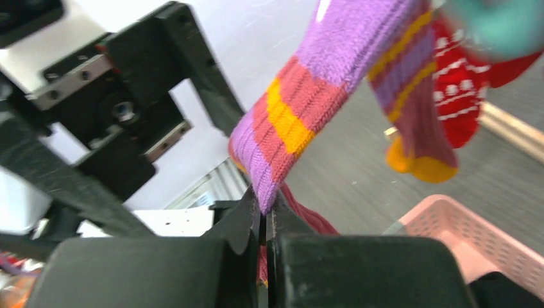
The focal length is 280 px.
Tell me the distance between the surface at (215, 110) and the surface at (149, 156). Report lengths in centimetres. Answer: Approx. 6.4 centimeters.
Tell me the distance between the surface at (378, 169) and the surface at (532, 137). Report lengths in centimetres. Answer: Approx. 21.5 centimeters.
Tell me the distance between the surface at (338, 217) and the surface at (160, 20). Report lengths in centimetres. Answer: Approx. 42.1 centimeters.
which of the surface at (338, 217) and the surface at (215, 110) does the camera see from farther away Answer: The surface at (338, 217).
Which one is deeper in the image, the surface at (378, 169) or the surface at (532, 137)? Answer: The surface at (378, 169).
